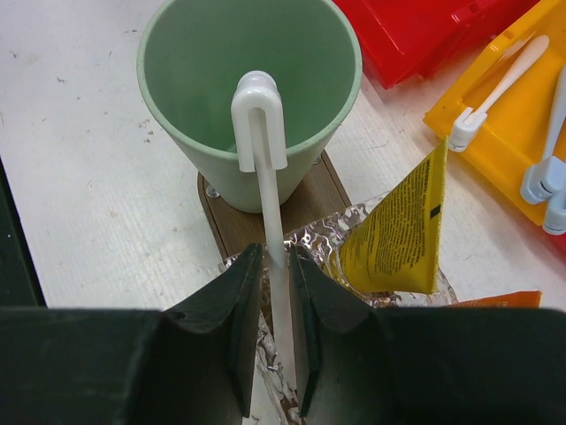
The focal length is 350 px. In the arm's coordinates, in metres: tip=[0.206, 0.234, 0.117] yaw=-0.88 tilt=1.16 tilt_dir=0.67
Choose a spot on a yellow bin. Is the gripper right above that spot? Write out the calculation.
Yellow bin: at (508, 145)
Spot straight below the gripper: (274, 255)
Gap right in the picture ~ 0.172 m
Gap up in the picture ~ 0.093 m
Picture right, in the arm's axes = (cos(yaw), sin(yaw)) = (cos(-0.88), sin(-0.88)) = (0.637, -0.771)
Picture up, in the arm's axes = (-sin(yaw), cos(yaw)) = (0.771, 0.637)
Move = gap right * picture right + gap up * picture up = 0.172 * (0.637, -0.771) + 0.093 * (0.771, 0.637) = (0.181, -0.073) m
Target = tip + move = (0.206, 0.234) + (0.181, -0.073) = (0.387, 0.161) m
Distance to move = sqrt(0.181**2 + (-0.073)**2) = 0.195 m
Lined up (within 0.02 m)? 0.195 >= 0.02, so no
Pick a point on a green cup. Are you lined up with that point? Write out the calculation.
Green cup: at (199, 46)
Spot straight below the gripper: (274, 255)
Gap right in the picture ~ -0.035 m
Gap up in the picture ~ 0.095 m
Picture right, in the arm's axes = (cos(yaw), sin(yaw)) = (cos(-0.88), sin(-0.88)) = (0.637, -0.771)
Picture up, in the arm's axes = (-sin(yaw), cos(yaw)) = (0.771, 0.637)
Move = gap right * picture right + gap up * picture up = -0.035 * (0.637, -0.771) + 0.095 * (0.771, 0.637) = (0.051, 0.087) m
Target = tip + move = (0.206, 0.234) + (0.051, 0.087) = (0.257, 0.321) m
Distance to move = sqrt(0.051**2 + 0.087**2) = 0.101 m
Lined up (within 0.02 m)? 0.101 >= 0.02, so no
